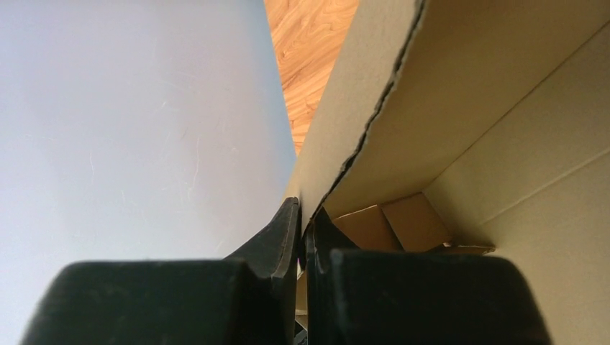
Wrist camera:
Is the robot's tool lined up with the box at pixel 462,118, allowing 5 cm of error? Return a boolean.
false
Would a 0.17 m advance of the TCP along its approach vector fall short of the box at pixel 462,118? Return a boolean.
false
